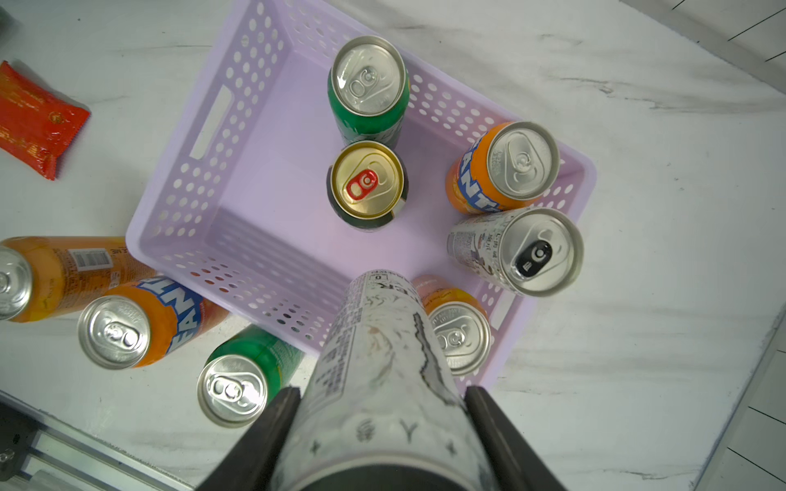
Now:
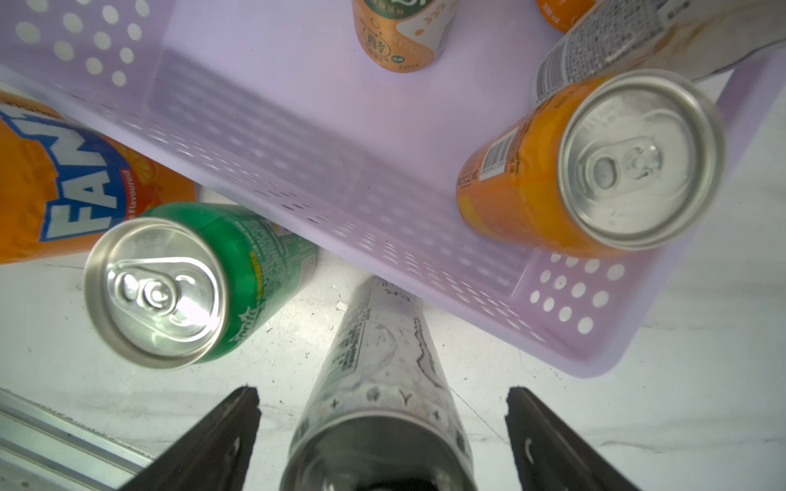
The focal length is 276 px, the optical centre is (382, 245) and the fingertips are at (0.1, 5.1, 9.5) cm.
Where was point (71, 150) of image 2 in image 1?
[181, 302]
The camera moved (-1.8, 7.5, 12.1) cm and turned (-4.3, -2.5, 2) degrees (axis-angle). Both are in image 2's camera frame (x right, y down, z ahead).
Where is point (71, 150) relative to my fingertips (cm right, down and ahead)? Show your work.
In image 1: (181, 302)
Lens distortion: small, but non-square pixels can throw off triangulation
Depth ≈ 12.6 cm
Right of the camera ≈ -14.3 cm
Down from the camera ≈ -4.1 cm
Offset = (right, down, depth) − fingertips = (-14.3, -4.1, 12.6) − (0.1, 5.1, 9.5) = (-14.4, -9.2, 3.1) cm
Between the fingers? no
